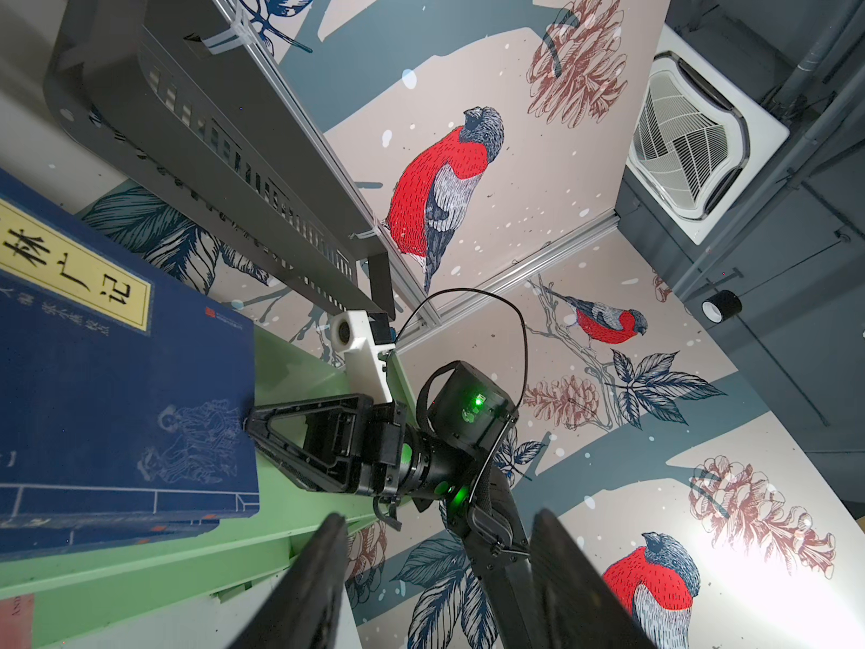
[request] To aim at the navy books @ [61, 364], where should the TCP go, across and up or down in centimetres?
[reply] 15.5 cm left and 0.4 cm up
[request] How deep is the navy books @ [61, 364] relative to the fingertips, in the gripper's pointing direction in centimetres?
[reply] 6.3 cm
